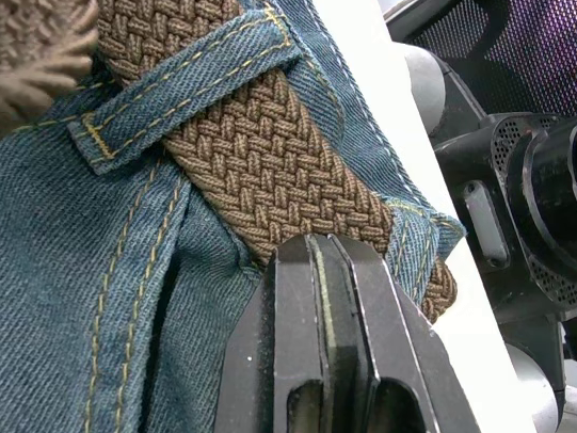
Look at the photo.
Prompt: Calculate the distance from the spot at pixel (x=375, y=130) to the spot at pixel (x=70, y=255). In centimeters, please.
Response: 8.6

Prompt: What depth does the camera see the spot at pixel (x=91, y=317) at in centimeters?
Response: 8.2

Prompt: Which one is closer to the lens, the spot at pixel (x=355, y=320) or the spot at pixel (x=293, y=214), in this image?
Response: spot at pixel (x=355, y=320)

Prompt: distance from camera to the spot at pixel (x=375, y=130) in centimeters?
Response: 12.5

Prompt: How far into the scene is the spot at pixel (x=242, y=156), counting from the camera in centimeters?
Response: 9.5

